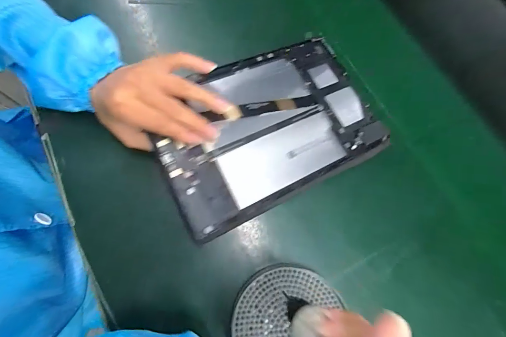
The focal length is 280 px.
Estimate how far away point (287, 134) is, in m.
0.290
